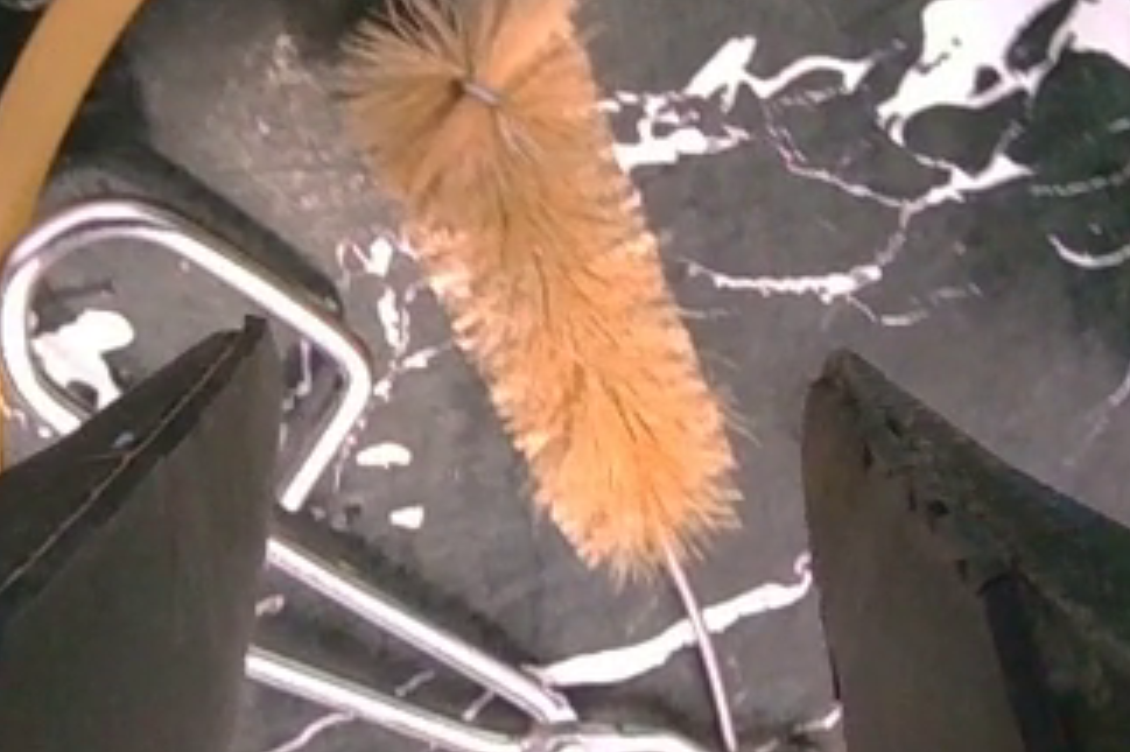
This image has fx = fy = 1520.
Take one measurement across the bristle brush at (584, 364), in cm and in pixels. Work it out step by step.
Real span ≈ 2.8 cm
Edges: (495, 396), (683, 329)
Apparent span = √((683 - 495)² + (396 - 329)²) = 200 px
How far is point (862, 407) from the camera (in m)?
0.125
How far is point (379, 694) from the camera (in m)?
0.218
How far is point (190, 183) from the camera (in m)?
0.173
